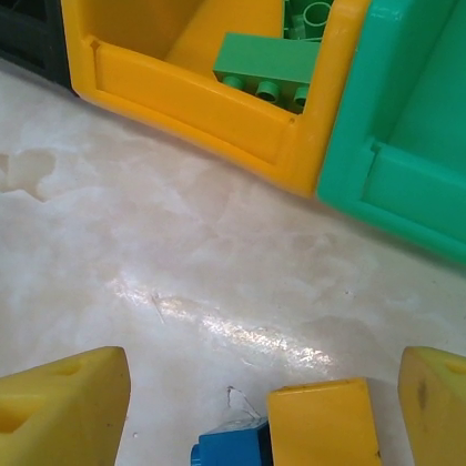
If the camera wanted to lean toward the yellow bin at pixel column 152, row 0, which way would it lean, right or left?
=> left
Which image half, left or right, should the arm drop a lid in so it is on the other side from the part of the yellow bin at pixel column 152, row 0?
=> right
